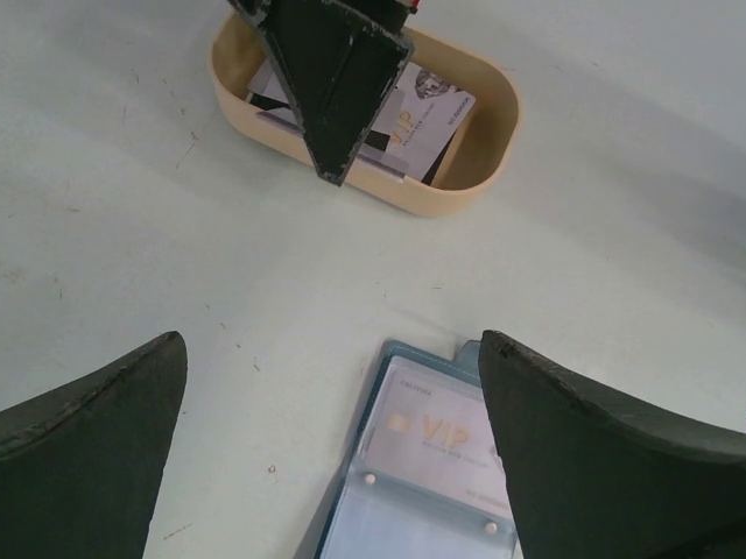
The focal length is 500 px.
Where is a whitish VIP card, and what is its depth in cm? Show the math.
Pixel: (431, 447)
Edge pixels: (431, 490), (470, 386)
Apparent span = sqrt((470 - 431)^2 + (490 - 386)^2) = 111 px
True span: about 6.1 cm
Depth = focal length * true span / apparent span = 500 * 6.1 / 111 = 27.5 cm
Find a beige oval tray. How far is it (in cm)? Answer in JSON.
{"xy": [487, 131], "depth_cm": 32.1}
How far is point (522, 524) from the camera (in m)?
0.12
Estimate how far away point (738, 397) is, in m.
0.31
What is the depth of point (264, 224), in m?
0.31
